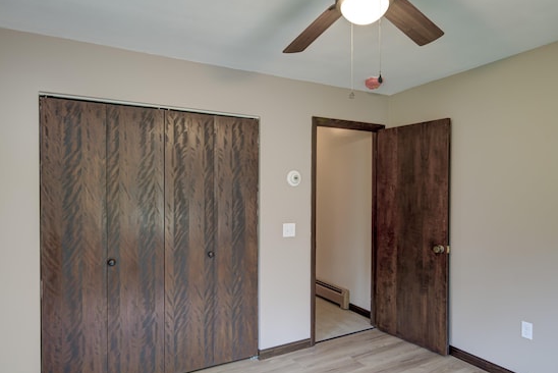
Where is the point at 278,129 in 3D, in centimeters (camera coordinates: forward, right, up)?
(300, 0, 49)

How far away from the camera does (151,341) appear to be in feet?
8.27

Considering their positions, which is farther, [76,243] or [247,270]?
[247,270]

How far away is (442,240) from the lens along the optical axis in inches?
114

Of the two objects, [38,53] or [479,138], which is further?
[479,138]

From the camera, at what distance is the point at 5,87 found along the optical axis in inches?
85.4

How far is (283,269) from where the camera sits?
301 centimetres

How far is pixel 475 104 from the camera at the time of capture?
2.79 meters

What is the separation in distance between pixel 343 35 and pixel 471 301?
235cm

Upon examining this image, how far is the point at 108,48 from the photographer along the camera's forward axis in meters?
2.43

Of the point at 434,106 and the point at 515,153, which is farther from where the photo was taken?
the point at 434,106

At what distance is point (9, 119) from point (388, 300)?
3.43 m

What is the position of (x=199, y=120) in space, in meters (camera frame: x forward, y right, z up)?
(2.69, -0.62, 0.51)

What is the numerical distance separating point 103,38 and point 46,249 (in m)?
1.44

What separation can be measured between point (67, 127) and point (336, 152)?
2.96m

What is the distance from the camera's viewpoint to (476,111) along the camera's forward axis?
2783mm

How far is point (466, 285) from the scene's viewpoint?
2.81 meters

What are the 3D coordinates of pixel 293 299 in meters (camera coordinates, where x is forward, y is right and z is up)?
(3.05, 0.14, -1.02)

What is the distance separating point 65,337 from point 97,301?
284 mm

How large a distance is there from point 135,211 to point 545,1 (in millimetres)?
2810

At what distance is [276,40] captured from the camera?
7.61ft
